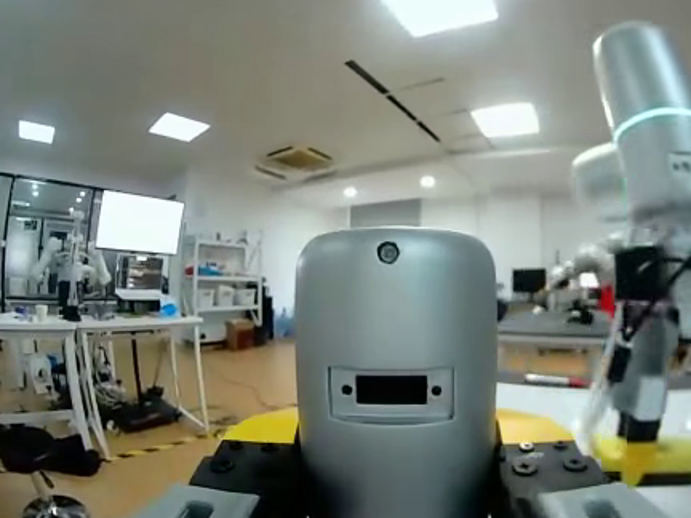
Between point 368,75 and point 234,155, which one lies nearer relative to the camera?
point 368,75

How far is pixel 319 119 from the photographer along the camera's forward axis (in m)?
3.310

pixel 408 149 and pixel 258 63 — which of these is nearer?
pixel 258 63

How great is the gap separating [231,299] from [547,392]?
4.707 metres

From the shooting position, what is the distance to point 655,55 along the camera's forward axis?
150 mm

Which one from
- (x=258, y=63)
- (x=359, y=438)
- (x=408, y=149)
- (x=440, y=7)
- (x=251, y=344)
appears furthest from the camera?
(x=251, y=344)

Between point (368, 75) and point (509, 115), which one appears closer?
point (368, 75)

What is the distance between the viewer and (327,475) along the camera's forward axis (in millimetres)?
72

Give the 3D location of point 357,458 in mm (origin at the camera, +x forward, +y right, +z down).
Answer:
(69, 1, 46)

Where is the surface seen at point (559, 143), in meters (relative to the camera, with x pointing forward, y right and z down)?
(3.213, 2.428, -1.396)

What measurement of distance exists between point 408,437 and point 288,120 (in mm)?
3656

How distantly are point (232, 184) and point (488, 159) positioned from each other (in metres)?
3.775

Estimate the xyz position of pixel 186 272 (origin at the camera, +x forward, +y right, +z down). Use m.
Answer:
(4.412, -2.259, 0.177)

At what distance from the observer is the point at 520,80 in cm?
227.1

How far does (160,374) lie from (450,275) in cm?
356.2

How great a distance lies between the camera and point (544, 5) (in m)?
1.383

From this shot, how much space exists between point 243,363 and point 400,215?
3.495 metres

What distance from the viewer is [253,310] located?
16.609 ft

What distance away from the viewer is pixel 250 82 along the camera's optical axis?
2599 mm

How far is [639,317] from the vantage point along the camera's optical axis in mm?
155

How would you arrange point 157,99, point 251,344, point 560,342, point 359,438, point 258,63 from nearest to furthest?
point 359,438 < point 560,342 < point 258,63 < point 157,99 < point 251,344

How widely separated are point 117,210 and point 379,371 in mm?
2261

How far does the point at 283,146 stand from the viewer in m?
4.017
